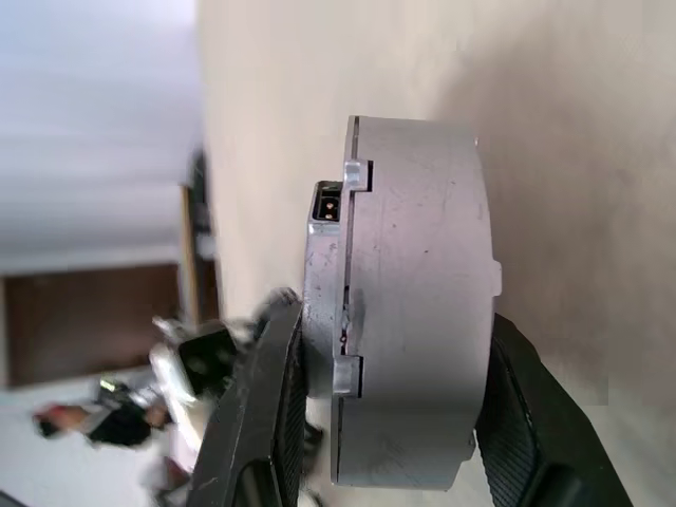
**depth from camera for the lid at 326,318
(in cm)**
About 8 centimetres.

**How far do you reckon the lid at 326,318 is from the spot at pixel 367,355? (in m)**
About 0.01 metres.

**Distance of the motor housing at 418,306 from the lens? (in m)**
About 0.07 metres.

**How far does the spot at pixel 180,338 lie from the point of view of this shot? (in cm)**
About 24 centimetres.

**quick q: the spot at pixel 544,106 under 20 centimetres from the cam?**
Yes.

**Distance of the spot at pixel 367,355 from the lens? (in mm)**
About 68 millimetres.

